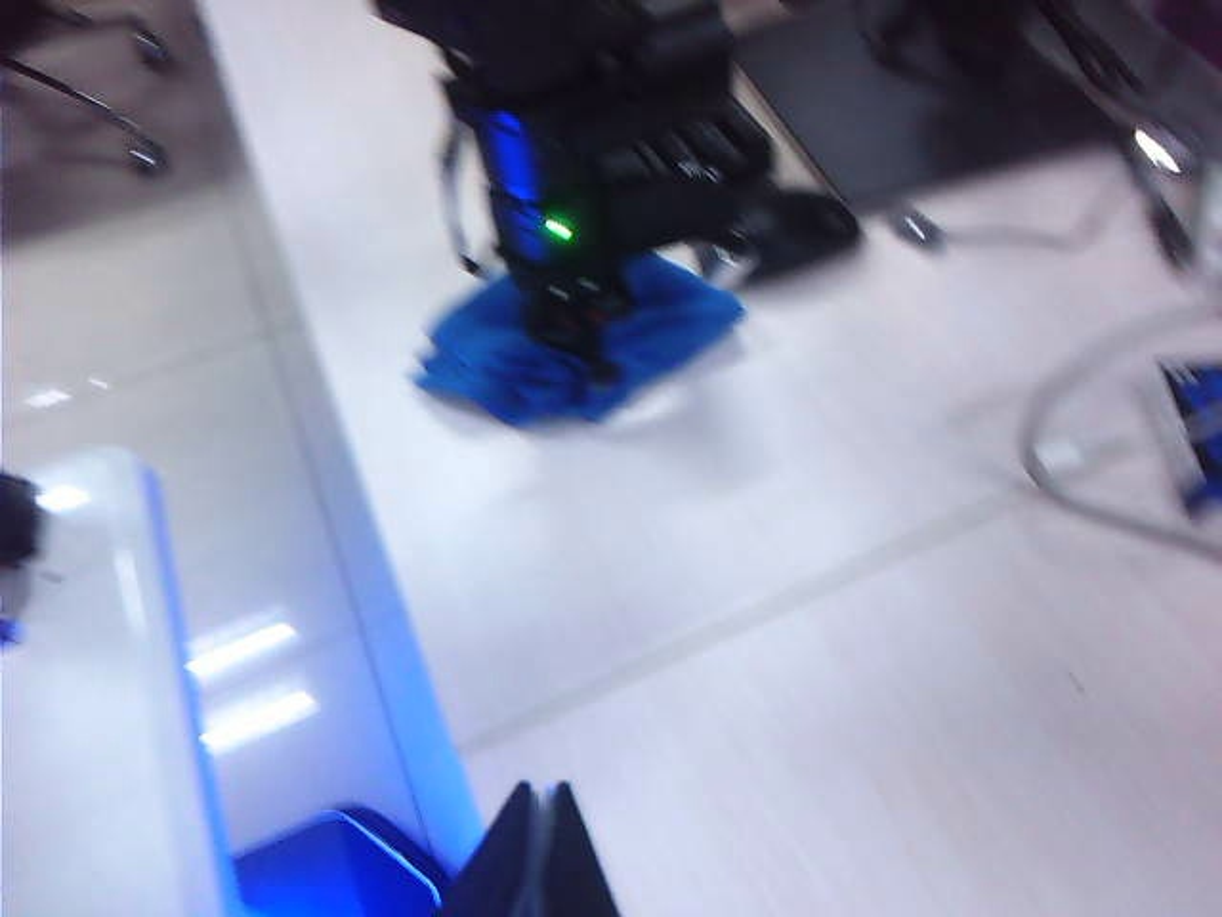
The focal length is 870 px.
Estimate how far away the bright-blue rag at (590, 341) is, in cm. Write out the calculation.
Physical size: about 19.8 cm
Endpoints: (424, 368), (738, 319)
Size in pixels = sqrt((738 - 424)^2 + (368 - 319)^2) = 318 px
Depth = focal length * physical size / size in pixels = 870 * 19.8 / 318 = 54.2 cm
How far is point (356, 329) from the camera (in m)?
0.567
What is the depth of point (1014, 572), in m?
0.465
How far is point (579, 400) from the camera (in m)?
0.511
